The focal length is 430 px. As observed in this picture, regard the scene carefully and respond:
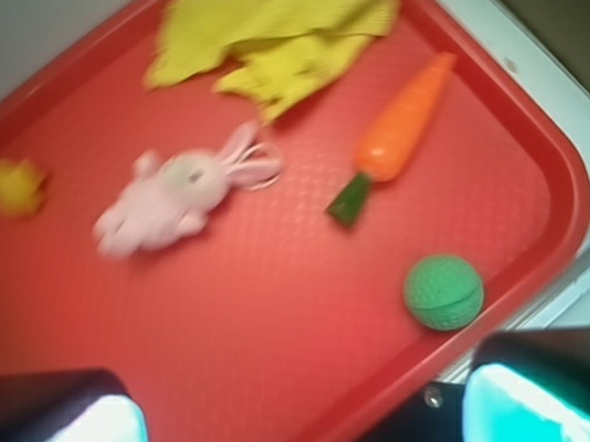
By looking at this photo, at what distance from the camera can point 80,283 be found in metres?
0.277

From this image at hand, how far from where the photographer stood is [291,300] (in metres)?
0.262

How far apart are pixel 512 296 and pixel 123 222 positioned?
0.226 meters

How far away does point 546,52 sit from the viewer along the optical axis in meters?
0.282

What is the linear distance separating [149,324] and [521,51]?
12.06 inches

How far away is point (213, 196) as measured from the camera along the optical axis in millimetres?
260

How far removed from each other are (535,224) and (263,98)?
0.189m

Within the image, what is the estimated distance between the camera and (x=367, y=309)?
25.8 centimetres

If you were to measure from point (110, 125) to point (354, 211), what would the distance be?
177 millimetres

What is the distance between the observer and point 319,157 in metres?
0.275

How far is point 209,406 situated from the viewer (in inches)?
10.15

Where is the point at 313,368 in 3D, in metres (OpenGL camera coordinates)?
(0.011, -0.088, -0.255)

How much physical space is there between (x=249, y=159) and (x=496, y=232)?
0.524 feet

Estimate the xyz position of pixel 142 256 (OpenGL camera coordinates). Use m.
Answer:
(-0.097, -0.022, -0.275)

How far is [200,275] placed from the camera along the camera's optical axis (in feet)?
0.886

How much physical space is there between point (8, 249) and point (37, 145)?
74mm

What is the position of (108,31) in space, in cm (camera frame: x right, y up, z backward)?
(-12.9, 13.1, -29.3)

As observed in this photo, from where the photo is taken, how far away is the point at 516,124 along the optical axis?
260mm
